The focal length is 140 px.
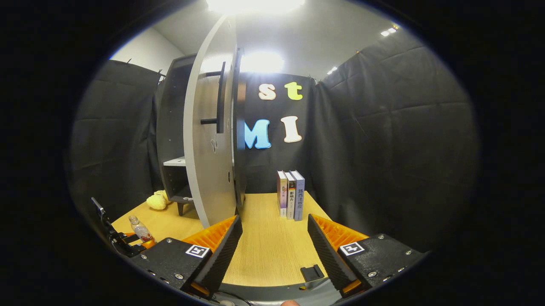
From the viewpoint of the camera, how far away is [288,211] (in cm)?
60.1

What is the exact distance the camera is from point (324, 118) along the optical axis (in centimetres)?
116.5

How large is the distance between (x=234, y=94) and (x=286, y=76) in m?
1.159

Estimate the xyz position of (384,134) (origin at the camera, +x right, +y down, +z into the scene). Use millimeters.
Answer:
(604, -130, 541)

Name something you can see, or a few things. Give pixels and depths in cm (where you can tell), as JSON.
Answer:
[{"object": "door", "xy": [204, 149], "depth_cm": 20.1}, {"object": "bottle", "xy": [140, 230]}, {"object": "small black clip", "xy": [312, 271]}]

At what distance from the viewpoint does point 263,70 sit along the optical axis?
48.73 inches

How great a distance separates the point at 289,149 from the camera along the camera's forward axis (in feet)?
3.926

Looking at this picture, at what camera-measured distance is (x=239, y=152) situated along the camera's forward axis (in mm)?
543

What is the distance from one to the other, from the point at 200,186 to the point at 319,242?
0.178 metres

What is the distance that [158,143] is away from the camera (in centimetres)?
43.5

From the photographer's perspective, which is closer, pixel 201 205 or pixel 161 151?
pixel 201 205

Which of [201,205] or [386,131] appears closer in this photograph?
[201,205]

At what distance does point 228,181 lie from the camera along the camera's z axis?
0.406 meters

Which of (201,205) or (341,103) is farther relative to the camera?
(341,103)

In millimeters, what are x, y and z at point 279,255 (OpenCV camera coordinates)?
(23, 403, 357)

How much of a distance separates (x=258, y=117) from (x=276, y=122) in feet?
0.578

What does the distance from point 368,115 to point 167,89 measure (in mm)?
1147

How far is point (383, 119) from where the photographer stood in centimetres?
52.8
